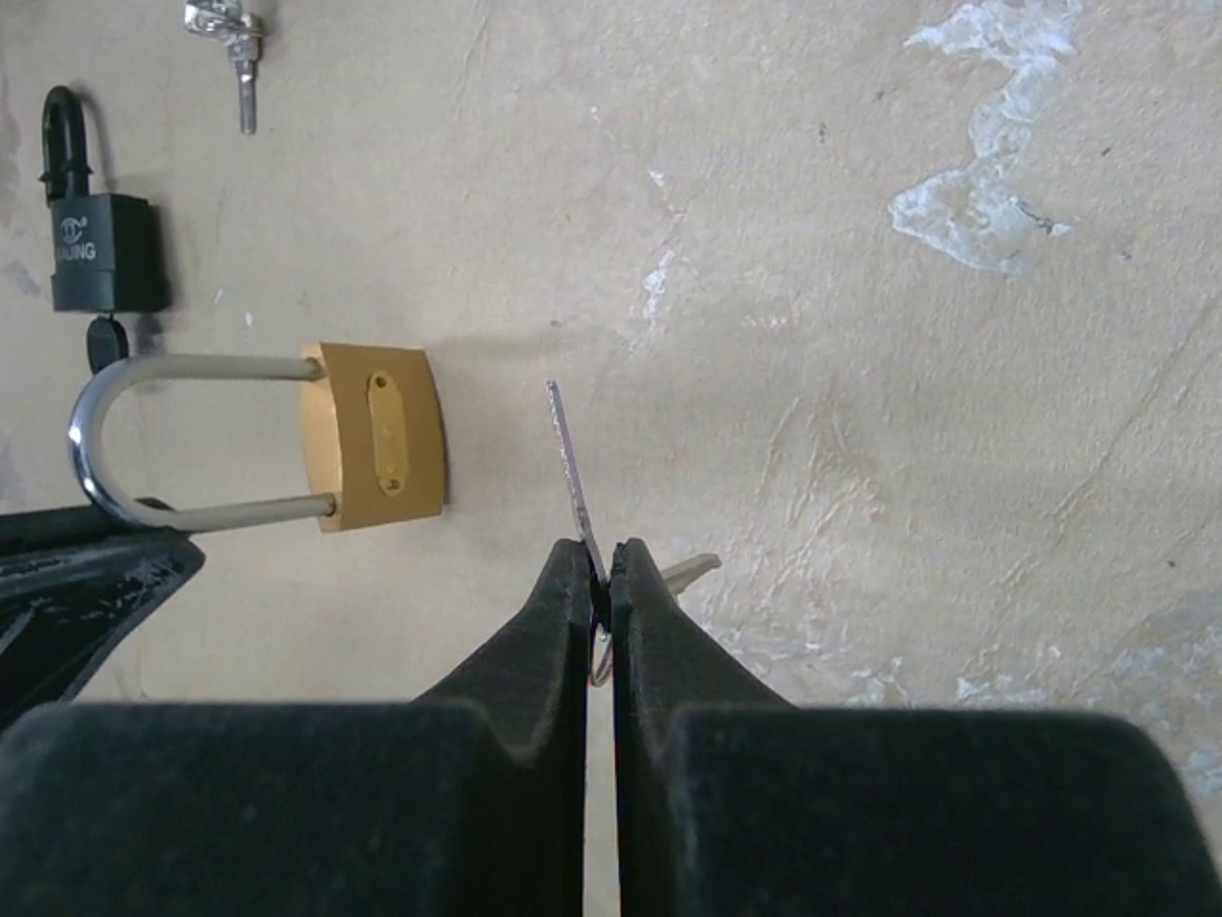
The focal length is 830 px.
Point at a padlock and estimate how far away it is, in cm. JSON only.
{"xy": [367, 400], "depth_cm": 26.0}
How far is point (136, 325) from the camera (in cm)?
37.6
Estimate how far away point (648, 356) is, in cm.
23.6
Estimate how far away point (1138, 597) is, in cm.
18.0
